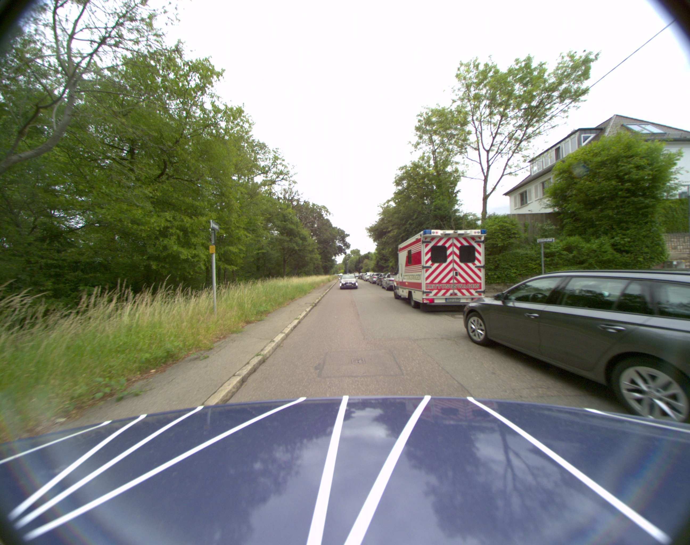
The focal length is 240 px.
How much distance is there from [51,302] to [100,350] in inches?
241

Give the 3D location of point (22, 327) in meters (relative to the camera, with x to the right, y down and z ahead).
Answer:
(-8.60, 1.37, 6.42)

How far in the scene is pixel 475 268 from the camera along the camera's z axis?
8.29m

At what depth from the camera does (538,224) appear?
1398 centimetres

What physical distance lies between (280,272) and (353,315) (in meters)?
22.2

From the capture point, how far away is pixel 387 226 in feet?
87.5

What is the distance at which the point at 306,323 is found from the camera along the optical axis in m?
8.29

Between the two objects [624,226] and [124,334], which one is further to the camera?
[624,226]

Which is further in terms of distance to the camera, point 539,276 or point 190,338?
point 539,276

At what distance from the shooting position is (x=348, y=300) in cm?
1470

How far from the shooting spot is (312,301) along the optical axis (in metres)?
13.5

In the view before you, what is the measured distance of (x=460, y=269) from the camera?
8.32 m

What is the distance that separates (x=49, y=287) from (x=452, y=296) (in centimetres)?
1237

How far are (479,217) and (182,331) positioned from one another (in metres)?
20.0

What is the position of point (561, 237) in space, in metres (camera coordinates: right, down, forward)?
(12.08, -2.11, 13.59)

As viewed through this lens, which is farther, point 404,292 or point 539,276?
point 539,276

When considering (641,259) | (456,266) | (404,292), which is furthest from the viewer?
(641,259)

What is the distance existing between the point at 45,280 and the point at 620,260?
22719 mm

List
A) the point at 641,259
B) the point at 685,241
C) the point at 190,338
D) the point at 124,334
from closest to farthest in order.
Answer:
the point at 124,334
the point at 190,338
the point at 641,259
the point at 685,241

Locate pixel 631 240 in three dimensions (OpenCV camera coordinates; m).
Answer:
(13.86, -1.67, 11.76)

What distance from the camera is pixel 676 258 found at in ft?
38.6

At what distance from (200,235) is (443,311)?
395 inches

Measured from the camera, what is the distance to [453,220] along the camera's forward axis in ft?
60.8
